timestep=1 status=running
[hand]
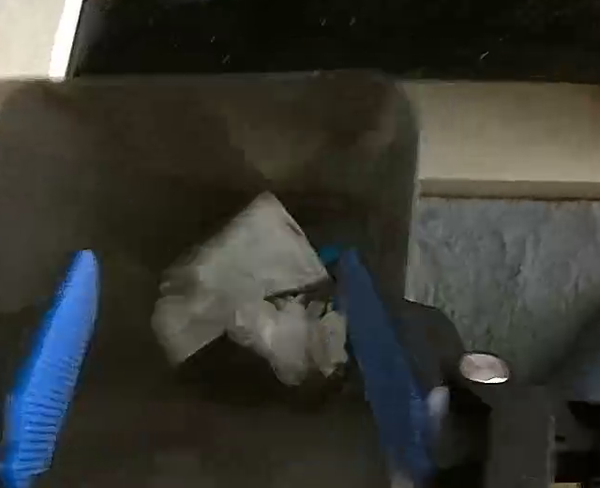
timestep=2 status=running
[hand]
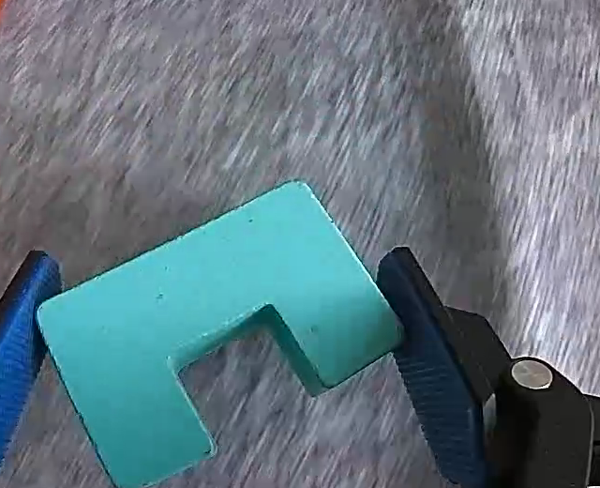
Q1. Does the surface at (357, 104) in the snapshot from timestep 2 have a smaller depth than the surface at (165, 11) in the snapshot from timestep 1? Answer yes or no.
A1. yes

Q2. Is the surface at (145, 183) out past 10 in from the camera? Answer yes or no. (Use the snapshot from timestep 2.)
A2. no

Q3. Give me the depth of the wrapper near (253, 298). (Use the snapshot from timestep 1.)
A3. ~8.3 in

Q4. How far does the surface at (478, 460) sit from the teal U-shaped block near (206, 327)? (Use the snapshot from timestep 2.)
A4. ~2.1 in

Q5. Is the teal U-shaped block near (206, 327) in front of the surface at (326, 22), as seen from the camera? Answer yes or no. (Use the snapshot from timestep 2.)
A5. yes

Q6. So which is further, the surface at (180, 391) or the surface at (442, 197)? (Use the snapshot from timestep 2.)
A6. the surface at (442, 197)

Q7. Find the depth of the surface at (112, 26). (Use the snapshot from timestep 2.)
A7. ~6.7 in

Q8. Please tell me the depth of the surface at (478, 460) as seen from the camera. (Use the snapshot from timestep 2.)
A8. ~3.0 in

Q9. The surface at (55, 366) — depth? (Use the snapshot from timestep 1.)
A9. ~3.7 in

